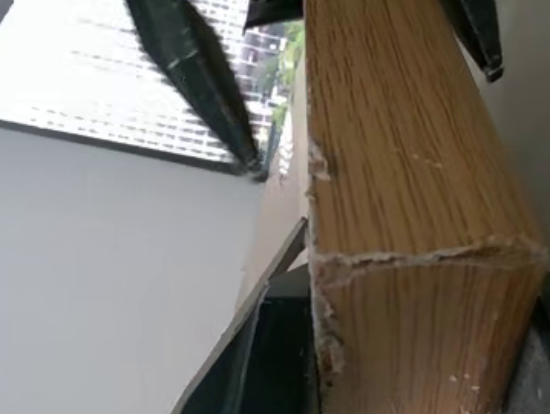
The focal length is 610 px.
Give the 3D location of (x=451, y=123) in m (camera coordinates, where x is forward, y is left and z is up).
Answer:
(0.082, -0.024, 0.012)

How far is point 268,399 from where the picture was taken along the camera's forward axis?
6.3 cm

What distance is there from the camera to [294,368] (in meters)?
0.07

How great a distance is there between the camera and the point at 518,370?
7.4 centimetres

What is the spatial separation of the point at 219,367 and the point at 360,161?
3.0 cm

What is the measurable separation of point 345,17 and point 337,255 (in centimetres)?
6.0

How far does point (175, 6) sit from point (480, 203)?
86 millimetres

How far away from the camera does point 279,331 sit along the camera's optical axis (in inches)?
2.84

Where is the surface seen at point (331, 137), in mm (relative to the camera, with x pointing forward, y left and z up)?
(81, -8, 9)

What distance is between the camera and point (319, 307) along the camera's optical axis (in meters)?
0.07

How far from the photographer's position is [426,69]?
0.10m

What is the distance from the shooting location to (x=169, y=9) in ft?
0.43

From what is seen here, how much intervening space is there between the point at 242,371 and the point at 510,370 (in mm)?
35

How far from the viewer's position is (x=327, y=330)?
6.9 centimetres

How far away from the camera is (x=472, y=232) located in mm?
65

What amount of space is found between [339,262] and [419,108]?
0.03m

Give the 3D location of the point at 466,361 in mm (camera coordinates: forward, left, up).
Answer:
(71, -24, -19)
